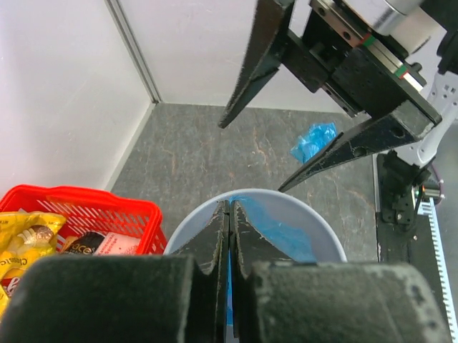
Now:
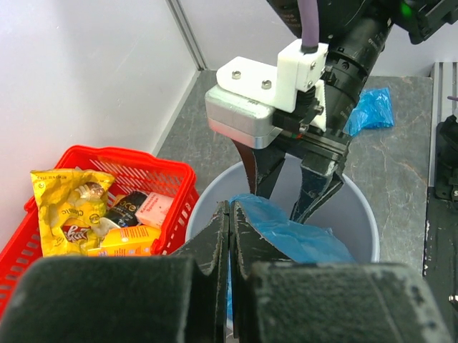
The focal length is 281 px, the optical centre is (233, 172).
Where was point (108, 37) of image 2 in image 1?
[59, 69]
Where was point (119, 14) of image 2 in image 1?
[72, 47]
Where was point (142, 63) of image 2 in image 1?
[95, 95]
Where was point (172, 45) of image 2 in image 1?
[127, 78]
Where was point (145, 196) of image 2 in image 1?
[102, 237]
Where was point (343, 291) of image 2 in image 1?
on the gripper
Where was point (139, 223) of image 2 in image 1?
hidden
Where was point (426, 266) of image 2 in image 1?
hidden
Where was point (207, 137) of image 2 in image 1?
[165, 171]
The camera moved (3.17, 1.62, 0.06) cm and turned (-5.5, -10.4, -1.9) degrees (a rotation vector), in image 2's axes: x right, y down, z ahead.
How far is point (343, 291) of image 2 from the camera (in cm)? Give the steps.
Match in image 1: it moves with the camera, so can't triangulate
Depth ≈ 3.1 cm
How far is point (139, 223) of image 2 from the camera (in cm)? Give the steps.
Match in image 1: hidden, so can't triangulate
Depth ≈ 61.2 cm
